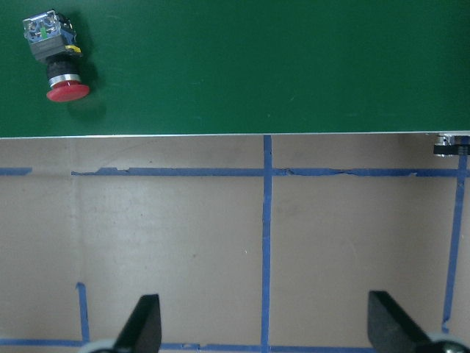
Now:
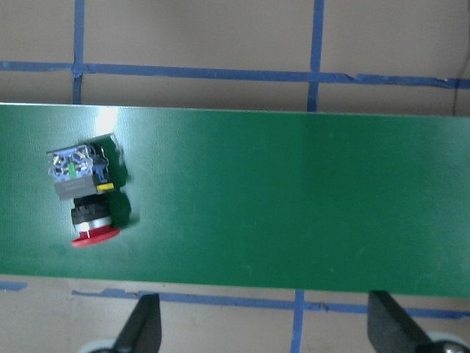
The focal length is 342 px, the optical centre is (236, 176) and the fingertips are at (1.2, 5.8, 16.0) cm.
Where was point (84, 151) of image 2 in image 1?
[53, 17]
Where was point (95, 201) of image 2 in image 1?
[65, 59]
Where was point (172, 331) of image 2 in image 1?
[162, 202]
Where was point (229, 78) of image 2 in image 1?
out of view
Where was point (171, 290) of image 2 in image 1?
[157, 166]
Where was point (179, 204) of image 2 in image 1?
[137, 67]
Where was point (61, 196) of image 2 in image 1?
[37, 57]
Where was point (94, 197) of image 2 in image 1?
[64, 55]
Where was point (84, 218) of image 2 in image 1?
[56, 72]
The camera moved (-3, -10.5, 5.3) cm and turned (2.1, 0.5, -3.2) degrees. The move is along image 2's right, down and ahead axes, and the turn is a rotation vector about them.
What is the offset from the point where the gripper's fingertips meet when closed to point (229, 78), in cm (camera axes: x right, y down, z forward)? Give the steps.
In image 1: out of view, so can't triangulate
Estimated depth ≈ 34.8 cm
Right of the camera = (x - centre x) · depth / focal length = (229 - 236) · 34.8 / 342 = -0.7 cm
Down from the camera = (y - centre y) · depth / focal length = (78 - 176) · 34.8 / 342 = -10.0 cm
From the fingertips = (right, down, depth) - fingertips = (-0.7, -10.0, 34.8) - (1.2, 5.8, 16.0) = (-1.9, -15.8, 18.8) cm
If I closed now, would that point be between the fingertips? no
